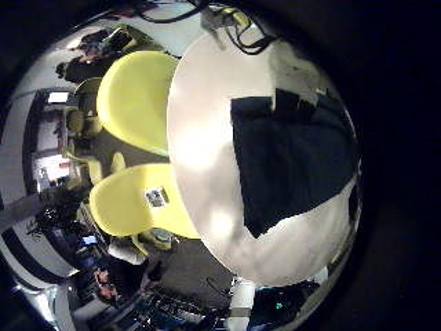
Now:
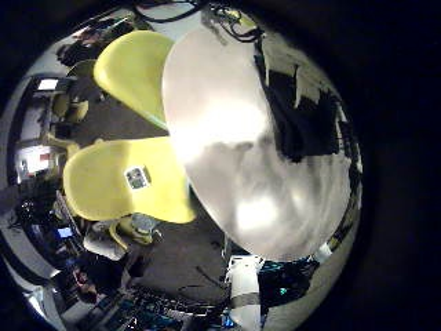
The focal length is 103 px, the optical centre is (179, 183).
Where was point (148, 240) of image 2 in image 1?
[167, 246]
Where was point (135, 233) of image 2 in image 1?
[156, 240]
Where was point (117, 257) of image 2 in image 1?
[138, 262]
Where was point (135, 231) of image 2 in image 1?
[156, 238]
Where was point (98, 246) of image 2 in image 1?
[121, 252]
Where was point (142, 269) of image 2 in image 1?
[161, 273]
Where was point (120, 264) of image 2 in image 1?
[140, 268]
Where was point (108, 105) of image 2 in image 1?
hidden
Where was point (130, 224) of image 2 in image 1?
[151, 232]
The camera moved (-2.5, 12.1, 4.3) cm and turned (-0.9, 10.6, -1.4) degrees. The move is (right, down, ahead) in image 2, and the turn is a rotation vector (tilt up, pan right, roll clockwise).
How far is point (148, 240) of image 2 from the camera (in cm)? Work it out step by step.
Same point in image 1: (167, 246)
Lens distortion: too large to triangulate
Estimated depth ≈ 134.7 cm
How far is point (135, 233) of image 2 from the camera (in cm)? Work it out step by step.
Same point in image 1: (156, 240)
Lens distortion: too large to triangulate
Estimated depth ≈ 124.2 cm
